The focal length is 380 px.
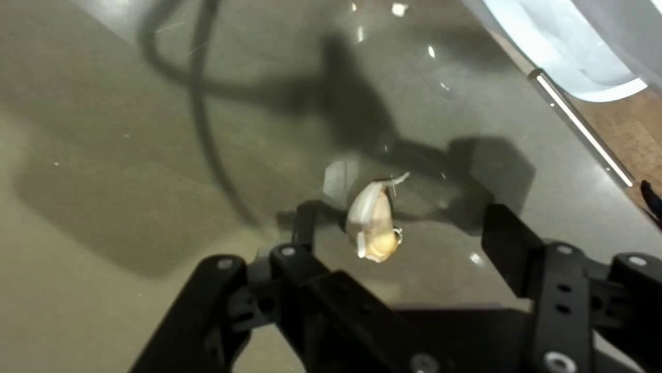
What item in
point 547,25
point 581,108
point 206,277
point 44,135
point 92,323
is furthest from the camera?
point 581,108

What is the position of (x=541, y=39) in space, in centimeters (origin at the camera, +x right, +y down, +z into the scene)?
(27.2, -19.4, 49.7)

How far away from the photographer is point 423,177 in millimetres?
158

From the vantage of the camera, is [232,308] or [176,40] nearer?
[232,308]

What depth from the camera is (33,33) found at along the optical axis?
133 millimetres

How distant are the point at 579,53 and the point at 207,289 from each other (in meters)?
0.57

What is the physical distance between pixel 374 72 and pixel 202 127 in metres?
0.07

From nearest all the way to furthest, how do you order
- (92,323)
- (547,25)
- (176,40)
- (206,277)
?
1. (206,277)
2. (176,40)
3. (92,323)
4. (547,25)

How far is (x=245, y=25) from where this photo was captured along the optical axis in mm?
130

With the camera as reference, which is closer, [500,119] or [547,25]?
[500,119]

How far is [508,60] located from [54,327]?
10.46 inches

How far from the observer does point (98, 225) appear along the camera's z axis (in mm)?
177

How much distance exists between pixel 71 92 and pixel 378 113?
0.383 ft

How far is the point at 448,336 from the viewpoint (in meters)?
0.09

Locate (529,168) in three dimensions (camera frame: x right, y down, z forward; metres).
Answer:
(0.080, -0.008, 0.155)

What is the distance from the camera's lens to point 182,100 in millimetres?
144

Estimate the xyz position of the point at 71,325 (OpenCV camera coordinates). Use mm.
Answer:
(-148, 77, 214)

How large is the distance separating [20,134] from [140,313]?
10.7cm

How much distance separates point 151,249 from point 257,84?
10.0 cm

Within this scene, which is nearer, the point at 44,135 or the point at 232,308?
the point at 232,308

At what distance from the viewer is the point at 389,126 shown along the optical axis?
0.15 meters

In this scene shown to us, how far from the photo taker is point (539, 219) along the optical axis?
167mm

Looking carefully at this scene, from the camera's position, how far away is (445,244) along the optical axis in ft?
0.58
